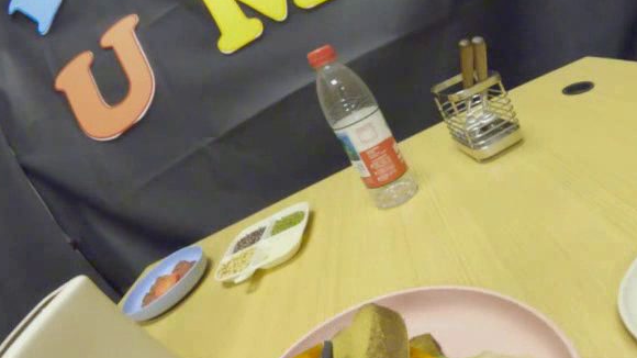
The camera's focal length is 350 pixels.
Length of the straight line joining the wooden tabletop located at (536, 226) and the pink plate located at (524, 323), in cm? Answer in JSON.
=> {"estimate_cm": 13.9}
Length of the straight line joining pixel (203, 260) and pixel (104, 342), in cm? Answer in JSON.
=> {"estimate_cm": 35.2}
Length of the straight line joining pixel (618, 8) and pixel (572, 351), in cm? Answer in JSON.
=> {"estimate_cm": 100.6}
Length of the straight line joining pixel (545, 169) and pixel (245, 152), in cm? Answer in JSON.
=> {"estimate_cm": 65.9}
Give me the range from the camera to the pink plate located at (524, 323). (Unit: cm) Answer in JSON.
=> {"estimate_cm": 15.3}
